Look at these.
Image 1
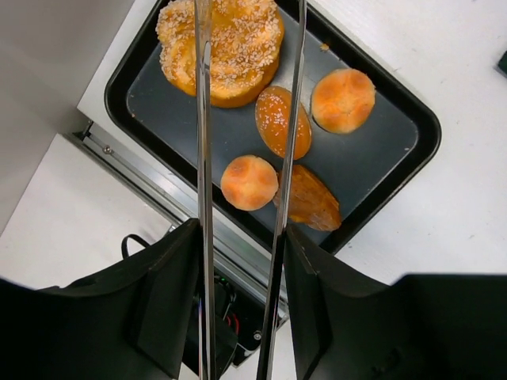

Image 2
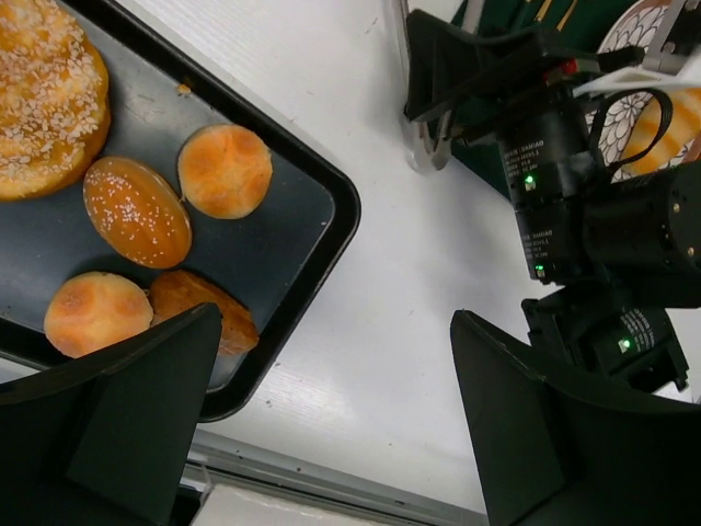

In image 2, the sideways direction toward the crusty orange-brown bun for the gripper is left.
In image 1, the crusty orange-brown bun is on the right.
